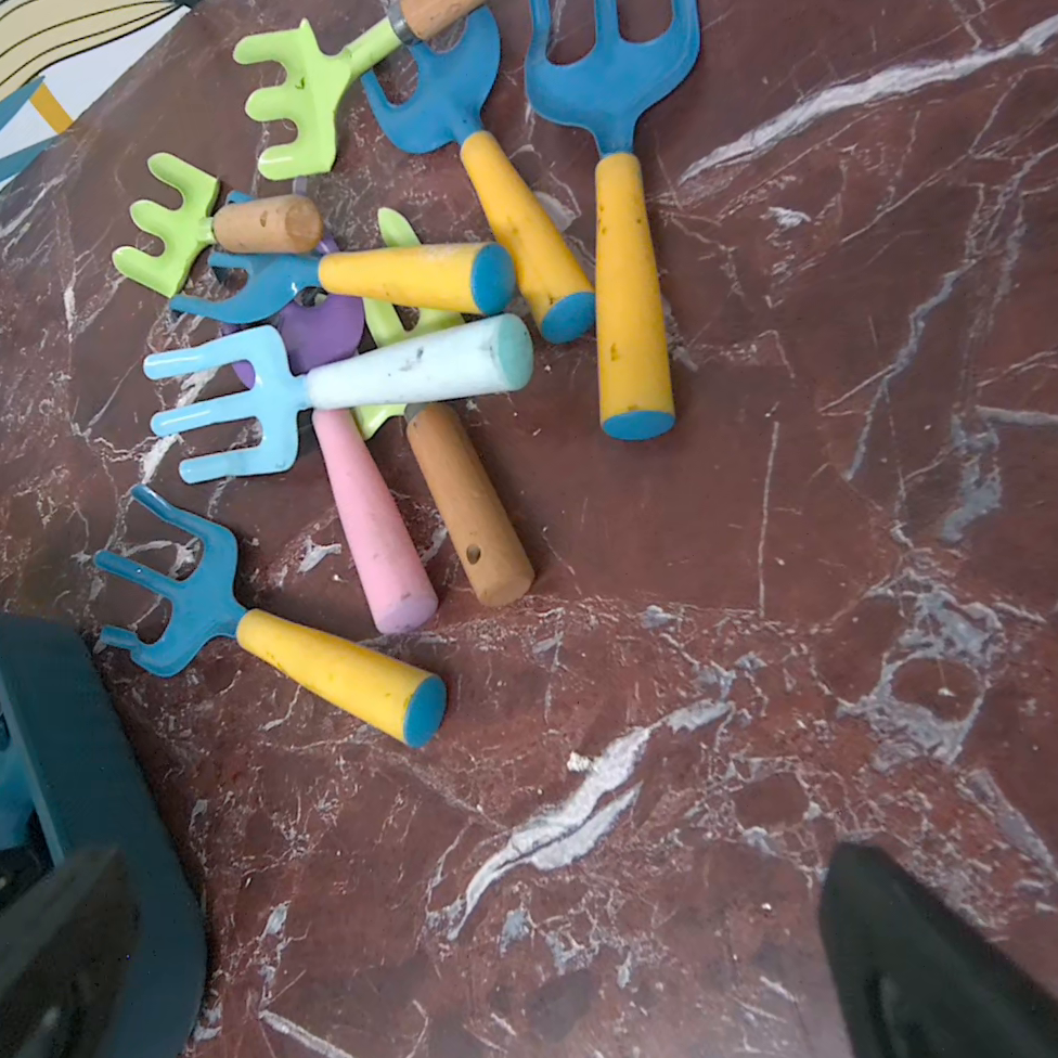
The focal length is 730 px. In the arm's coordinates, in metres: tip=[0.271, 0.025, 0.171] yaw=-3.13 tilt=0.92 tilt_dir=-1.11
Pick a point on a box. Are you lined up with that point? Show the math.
Box: pixel (81, 726)
Where the gripper would land, going straight down: (735, 803)
Error right in the image ≈ -0.292 m
Error up in the image ≈ 0.021 m
Image right, in the arm's axes = (cos(yaw), sin(yaw)) = (cos(-3.13), sin(-3.13)) = (-1.000, -0.012)
Image up, in the arm's axes = (-sin(yaw), cos(yaw)) = (0.012, -1.000)
Move = error right * image right + error up * image up = -0.292 * (-1.000, -0.012) + 0.021 * (0.012, -1.000) = (0.292, -0.017) m
Goal = tip + move = (0.271, 0.025) + (0.292, -0.017) = (0.563, 0.008) m
Length of the move = sqrt(0.292^2 + (-0.017)^2) = 0.292 m
Lined up (within 0.02 m)? 0.292 >= 0.02, so no
